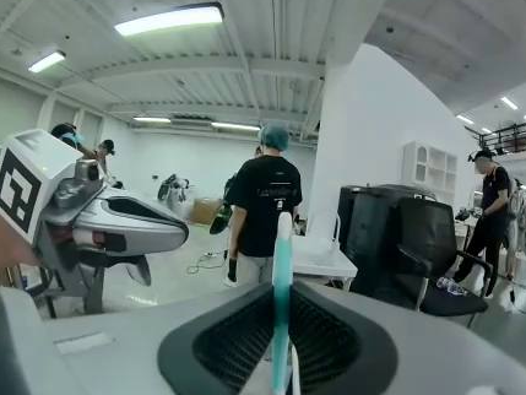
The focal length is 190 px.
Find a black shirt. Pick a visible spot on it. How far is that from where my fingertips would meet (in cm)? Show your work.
Where the fingertips would meet: at (274, 281), depth ≈ 10.7 cm
Black shirt: at (267, 184), depth ≈ 110.6 cm
Ahead = object depth − fingertip depth = 110.6 − 10.7 = 99.9 cm
Right of the fingertips ≈ -9.9 cm
Down from the fingertips ≈ -10.8 cm
Total distance = √(ahead² + right² + down²) = √(99.9² + (-9.9)² + (-10.8)²) = 101.0 cm
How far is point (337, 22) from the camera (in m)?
1.38
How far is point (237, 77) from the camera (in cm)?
272.3
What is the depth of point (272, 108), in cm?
374.5
